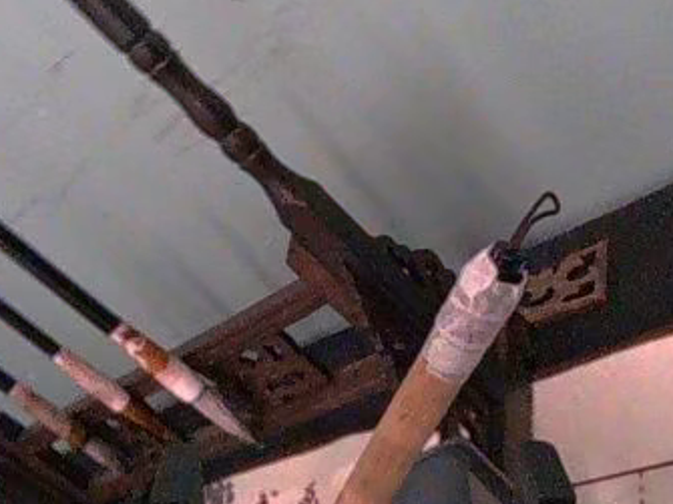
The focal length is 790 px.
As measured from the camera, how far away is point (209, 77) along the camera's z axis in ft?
1.253

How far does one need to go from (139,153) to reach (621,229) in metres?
0.250

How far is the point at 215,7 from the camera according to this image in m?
0.354

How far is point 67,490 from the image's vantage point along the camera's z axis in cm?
42.4

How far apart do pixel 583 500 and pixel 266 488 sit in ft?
0.629

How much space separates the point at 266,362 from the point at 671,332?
15.7 cm

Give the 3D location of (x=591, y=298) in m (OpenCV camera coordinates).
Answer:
(0.108, 0.019, 0.337)

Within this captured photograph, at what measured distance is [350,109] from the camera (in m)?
0.377

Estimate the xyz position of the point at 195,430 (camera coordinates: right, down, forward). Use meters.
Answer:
(-0.069, 0.087, 0.388)

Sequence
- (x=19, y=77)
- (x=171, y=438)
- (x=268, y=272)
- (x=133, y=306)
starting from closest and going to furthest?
1. (x=171, y=438)
2. (x=19, y=77)
3. (x=268, y=272)
4. (x=133, y=306)

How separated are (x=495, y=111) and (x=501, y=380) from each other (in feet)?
0.408

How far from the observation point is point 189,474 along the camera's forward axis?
6.14 inches

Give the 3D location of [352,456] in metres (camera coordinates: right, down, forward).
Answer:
(0.008, 0.098, 0.383)

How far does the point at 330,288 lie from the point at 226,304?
0.231 meters

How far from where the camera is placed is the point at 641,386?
0.290m

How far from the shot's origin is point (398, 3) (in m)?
0.333

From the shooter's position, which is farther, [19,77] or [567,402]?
[19,77]

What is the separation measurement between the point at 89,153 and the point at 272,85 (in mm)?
125

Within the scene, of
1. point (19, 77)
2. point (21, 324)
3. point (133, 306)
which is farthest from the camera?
point (133, 306)

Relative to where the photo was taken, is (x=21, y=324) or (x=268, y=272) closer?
(x=21, y=324)

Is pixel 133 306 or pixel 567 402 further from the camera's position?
pixel 133 306

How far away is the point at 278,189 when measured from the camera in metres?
0.262

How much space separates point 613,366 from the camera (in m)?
0.305
